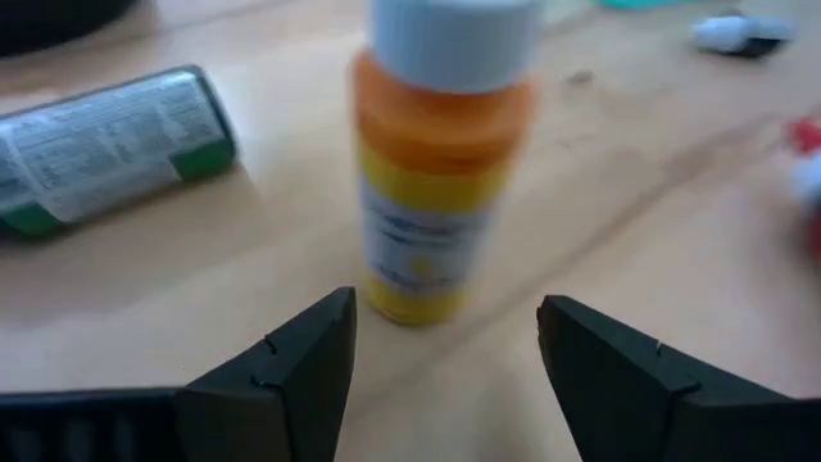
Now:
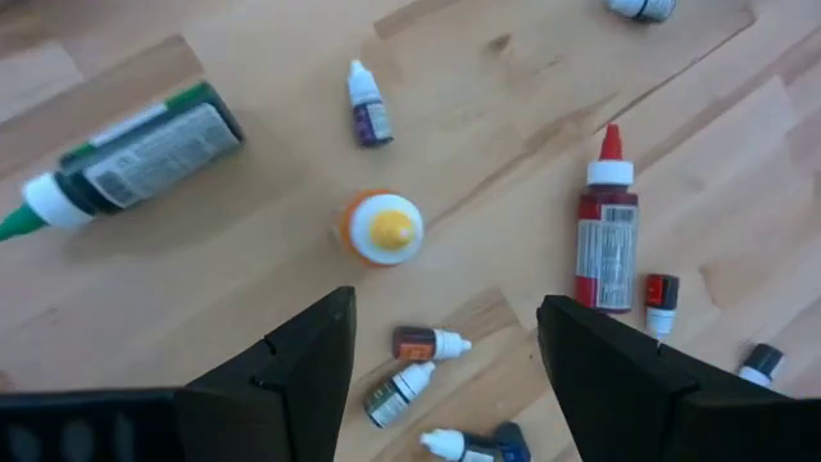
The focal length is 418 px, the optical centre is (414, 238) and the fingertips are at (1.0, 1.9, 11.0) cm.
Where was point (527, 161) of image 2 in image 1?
[677, 187]
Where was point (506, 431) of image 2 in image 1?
out of view
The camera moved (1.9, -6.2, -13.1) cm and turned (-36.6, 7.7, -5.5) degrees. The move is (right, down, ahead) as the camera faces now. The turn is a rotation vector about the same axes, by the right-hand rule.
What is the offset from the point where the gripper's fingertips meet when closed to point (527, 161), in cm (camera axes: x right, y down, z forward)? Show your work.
Same point in image 1: (677, 187)
Lens distortion: small
Without the rotation = (677, 187) rotated by (36.6, -7.7, 5.5) degrees = (690, -102)
Shift in y = -102 − 161 = -263 px
Pixels from centre = -102 − 238 = -340 px
Depth = (focal length × move down − pixels from centre × move ahead) / shift = (418 × (-6.2) − (-340) × (-13.1)) / (-263) = (-2591.6 − 4454) / (-263) = -7045.6 / (-263) = 26.8 cm
Right of the camera = (x − centre x) × depth / focal length = (527 − 414) × 26.8 / 418 = 7.2 cm
Down from the camera = (y − centre y) × depth / focal length = (161 − 238) × 26.8 / 418 = -4.9 cm
Offset = (right, down, depth) − fingertips = (7.2, -4.9, 26.8) − (1.0, 1.9, 11.0) = (6.2, -6.8, 15.8) cm
Would the fingertips close on that exact spot? no
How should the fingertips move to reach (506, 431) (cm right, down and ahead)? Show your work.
Same point in image 1: out of view, so can't triangulate
Depth ≈ 27.0 cm
Right of the camera = (x − centre x) × depth / focal length = (506 − 414) × 27.0 / 418 = 5.9 cm
Down from the camera = (y − centre y) × depth / focal length = (431 − 238) × 27.0 / 418 = 12.5 cm
Offset = (right, down, depth) − fingertips = (5.9, 12.5, 27.0) − (1.0, 1.9, 11.0) = (4.9, 10.6, 16.0) cm
Would the fingertips close on that exact spot? no
